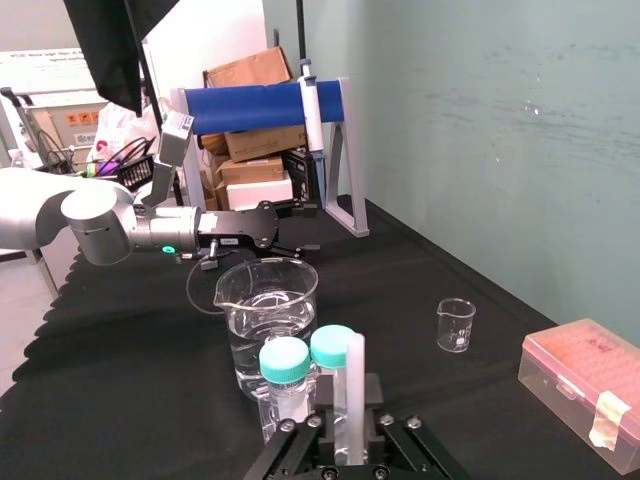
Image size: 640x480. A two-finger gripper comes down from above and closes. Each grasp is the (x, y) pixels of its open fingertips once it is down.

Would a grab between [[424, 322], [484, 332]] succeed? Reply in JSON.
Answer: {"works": true}

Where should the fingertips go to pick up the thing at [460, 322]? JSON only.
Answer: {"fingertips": [[427, 324], [482, 334]]}

